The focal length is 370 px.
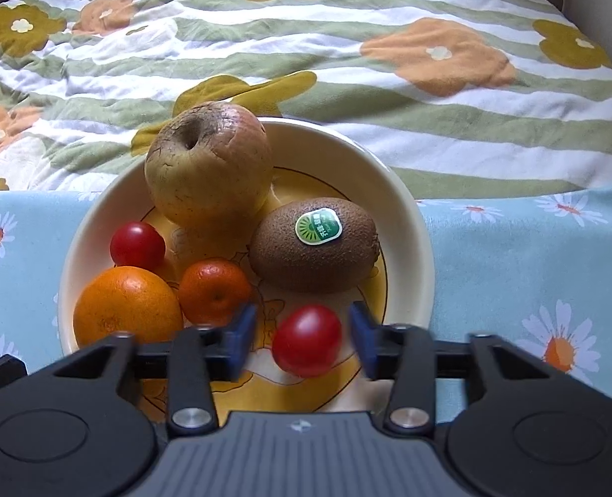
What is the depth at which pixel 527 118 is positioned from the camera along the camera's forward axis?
48.3cm

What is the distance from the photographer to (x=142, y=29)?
73.4 cm

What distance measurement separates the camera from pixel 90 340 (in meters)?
0.146

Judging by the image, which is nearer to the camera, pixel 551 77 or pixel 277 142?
pixel 277 142

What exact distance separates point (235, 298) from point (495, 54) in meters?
0.677

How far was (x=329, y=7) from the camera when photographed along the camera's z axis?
688 millimetres

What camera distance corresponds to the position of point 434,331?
0.184 meters

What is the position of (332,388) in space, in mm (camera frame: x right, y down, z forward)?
(13, 67, 167)

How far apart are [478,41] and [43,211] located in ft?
2.468

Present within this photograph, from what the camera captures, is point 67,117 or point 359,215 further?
point 67,117

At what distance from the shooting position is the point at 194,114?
0.600 feet

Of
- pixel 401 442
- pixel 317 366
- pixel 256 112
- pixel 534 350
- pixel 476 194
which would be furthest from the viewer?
pixel 256 112

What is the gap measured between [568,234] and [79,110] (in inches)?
32.22

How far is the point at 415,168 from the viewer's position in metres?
0.461

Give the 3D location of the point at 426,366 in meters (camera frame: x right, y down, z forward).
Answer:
(0.027, 0.027, 0.078)

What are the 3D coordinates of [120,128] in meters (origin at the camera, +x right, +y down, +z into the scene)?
(-0.330, -0.208, 0.573)

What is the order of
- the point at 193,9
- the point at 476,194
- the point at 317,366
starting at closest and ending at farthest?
the point at 317,366 < the point at 476,194 < the point at 193,9

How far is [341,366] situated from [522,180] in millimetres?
399

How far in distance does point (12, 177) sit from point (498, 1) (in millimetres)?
1180

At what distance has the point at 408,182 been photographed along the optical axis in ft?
1.481

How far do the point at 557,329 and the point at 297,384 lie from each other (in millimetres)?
149

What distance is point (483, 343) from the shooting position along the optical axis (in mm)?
86

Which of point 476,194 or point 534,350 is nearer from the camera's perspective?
point 534,350
